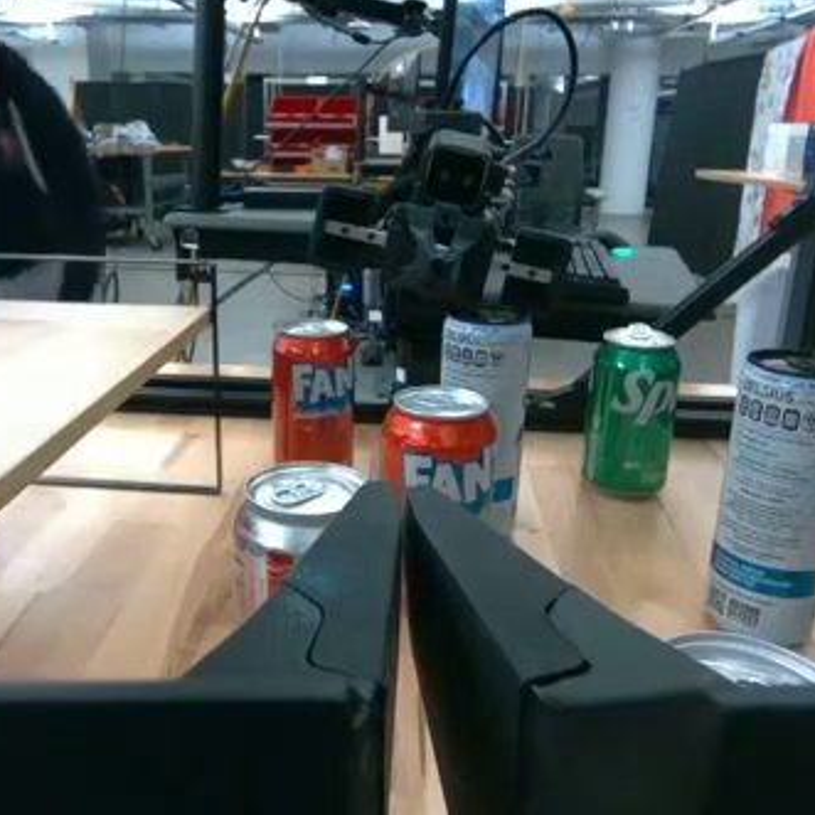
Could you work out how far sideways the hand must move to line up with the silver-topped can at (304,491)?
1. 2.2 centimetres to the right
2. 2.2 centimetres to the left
2.
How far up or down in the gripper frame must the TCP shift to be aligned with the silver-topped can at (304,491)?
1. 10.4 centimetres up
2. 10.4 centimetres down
2.
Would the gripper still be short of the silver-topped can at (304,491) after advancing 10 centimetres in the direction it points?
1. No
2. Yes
2.
